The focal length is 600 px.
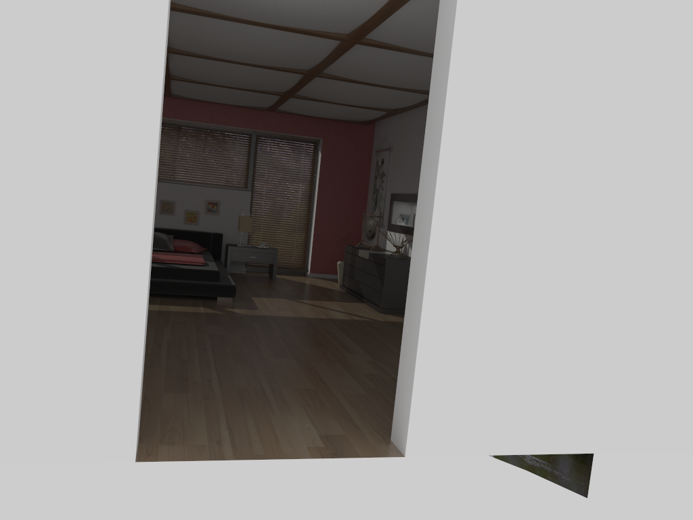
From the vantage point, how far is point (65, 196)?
2.30 metres

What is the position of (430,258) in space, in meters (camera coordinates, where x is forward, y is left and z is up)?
(2.74, -0.38, 0.00)

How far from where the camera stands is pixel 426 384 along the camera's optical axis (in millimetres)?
2806

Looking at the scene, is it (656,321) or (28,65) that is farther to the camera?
(656,321)

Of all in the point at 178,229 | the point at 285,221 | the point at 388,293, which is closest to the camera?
the point at 388,293

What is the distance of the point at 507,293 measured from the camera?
287cm

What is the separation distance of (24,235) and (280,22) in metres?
2.57

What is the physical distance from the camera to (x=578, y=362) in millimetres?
3020

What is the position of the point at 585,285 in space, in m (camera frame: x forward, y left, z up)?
(2.98, -1.18, -0.13)

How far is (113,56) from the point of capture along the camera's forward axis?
90.2 inches

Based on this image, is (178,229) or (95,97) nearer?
(95,97)

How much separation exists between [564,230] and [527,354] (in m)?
0.63

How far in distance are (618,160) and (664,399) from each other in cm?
130

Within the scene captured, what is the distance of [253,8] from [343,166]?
5.35m

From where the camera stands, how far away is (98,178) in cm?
233

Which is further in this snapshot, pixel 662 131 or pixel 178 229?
pixel 178 229

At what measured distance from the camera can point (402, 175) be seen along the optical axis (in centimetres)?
792

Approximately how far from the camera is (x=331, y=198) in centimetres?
914

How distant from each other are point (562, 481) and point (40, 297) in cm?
1342

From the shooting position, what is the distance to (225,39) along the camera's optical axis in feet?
15.4

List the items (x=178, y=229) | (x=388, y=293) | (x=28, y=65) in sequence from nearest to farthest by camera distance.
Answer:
(x=28, y=65) < (x=388, y=293) < (x=178, y=229)

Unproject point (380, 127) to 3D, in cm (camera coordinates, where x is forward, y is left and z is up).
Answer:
(894, -51, 197)

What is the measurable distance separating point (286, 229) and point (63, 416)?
688cm
